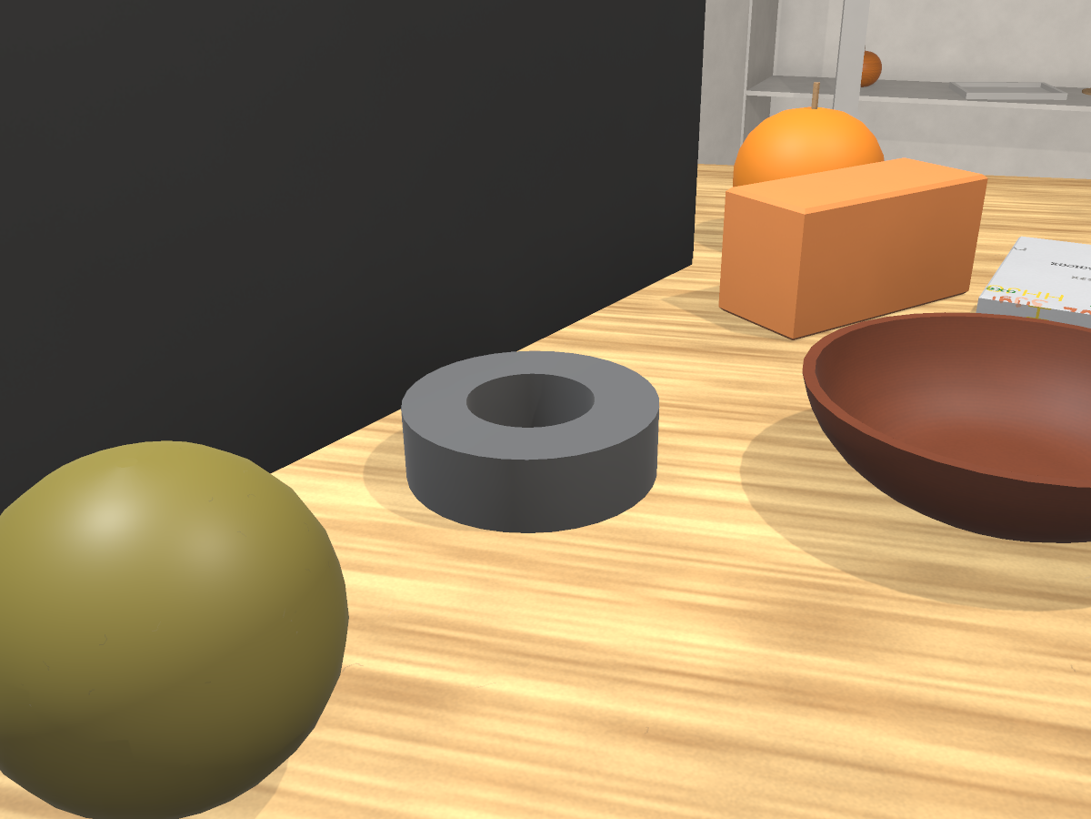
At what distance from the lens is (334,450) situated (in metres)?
0.272

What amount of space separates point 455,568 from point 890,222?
0.671 ft

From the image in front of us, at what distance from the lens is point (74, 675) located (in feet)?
0.426

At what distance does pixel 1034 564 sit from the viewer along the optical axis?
220mm

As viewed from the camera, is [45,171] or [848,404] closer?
[45,171]

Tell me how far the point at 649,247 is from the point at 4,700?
293mm

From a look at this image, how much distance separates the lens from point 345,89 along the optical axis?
250 millimetres

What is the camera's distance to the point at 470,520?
23.6cm

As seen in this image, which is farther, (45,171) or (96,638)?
(45,171)

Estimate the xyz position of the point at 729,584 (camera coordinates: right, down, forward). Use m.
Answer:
(0.039, 0.037, 0.215)

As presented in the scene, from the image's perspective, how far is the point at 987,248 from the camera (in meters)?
0.431

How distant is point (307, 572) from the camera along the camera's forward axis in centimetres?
14.9

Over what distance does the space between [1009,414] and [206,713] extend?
0.219m

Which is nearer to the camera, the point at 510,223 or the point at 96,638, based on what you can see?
the point at 96,638

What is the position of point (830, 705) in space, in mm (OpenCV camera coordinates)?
(50, 52, 181)

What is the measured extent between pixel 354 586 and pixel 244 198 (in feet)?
0.301

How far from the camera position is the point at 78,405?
21.4 cm
